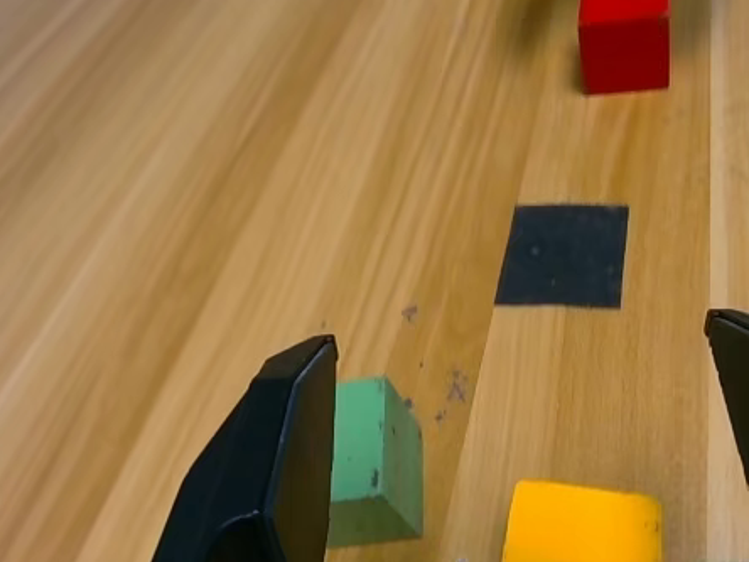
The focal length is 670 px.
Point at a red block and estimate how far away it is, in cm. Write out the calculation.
Location: (623, 32)
Edges: (578, 34), (669, 27)
Span in the image = sqrt((669 - 578)^2 + (34 - 27)^2) = 91 px
True span ≈ 3.7 cm
Distance = focal length * true span / span in the image = 670 * 3.7 / 91 = 27.2 cm
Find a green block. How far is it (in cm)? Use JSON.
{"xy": [377, 491], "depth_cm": 18.4}
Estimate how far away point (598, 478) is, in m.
0.206
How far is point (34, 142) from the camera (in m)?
0.412
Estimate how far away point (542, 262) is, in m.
0.266
